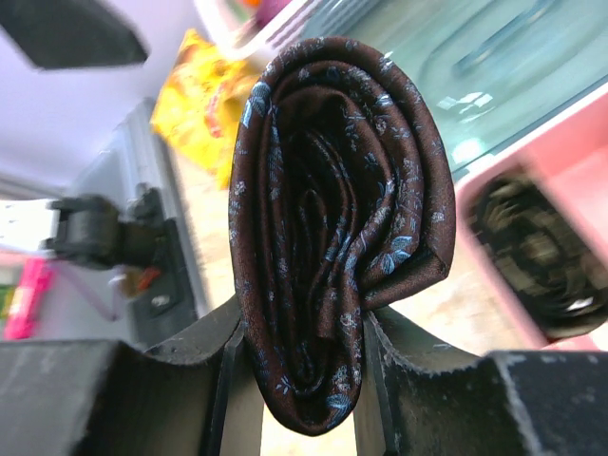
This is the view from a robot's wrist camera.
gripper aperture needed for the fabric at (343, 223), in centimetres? 5.5cm.
